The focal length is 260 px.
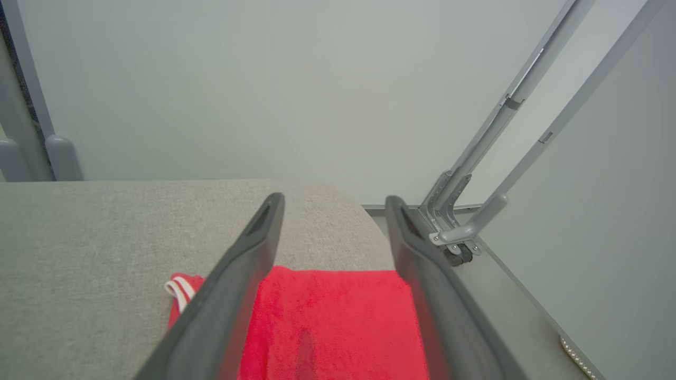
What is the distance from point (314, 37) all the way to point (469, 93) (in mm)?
398

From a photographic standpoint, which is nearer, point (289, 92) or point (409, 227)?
point (409, 227)

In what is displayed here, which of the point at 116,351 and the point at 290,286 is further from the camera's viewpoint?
the point at 290,286

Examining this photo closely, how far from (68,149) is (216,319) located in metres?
0.58

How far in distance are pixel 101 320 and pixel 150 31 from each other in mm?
401

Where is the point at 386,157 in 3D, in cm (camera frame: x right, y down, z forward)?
(13.2, -7.6, 66.2)

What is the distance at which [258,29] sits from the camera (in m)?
0.42

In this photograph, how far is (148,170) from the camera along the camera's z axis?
1.650ft

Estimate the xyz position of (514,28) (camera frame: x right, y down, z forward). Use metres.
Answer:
(0.389, -0.343, 0.541)

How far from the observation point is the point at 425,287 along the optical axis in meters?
0.07

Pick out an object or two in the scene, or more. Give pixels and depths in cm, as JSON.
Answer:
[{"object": "cloth", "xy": [327, 317], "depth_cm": 22.0}]

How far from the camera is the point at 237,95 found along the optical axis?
1.542 feet

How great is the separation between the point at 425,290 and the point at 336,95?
50.5 centimetres

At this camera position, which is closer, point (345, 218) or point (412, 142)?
point (345, 218)

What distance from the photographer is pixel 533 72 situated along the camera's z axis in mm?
581

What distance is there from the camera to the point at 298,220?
1.008 feet

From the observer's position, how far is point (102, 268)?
0.644ft

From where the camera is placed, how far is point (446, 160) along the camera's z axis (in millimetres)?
751
